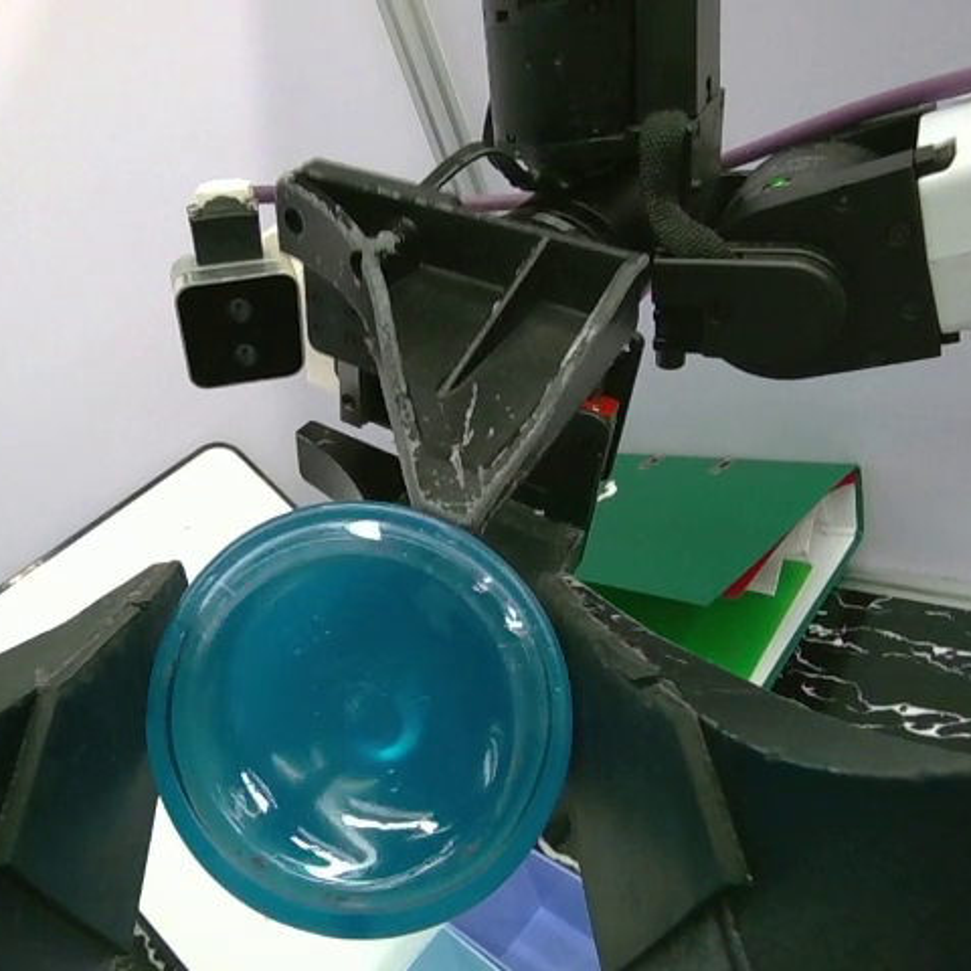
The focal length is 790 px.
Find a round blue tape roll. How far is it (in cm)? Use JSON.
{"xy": [363, 696], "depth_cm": 11.6}
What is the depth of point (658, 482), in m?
0.802
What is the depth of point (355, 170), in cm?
21.2
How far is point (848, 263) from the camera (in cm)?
22.0
